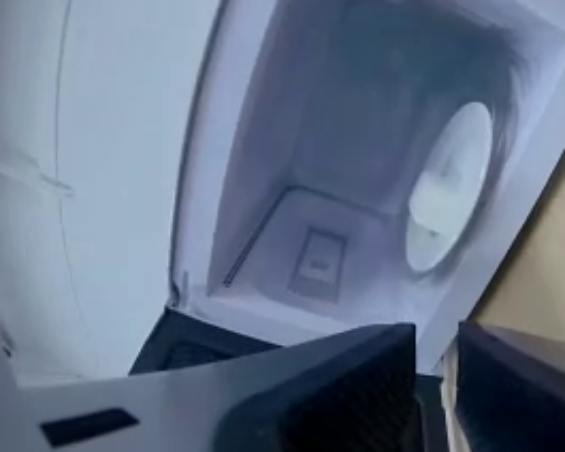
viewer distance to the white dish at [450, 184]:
22.8 centimeters
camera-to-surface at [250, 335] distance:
27.1 centimeters
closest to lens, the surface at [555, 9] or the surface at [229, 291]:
the surface at [555, 9]
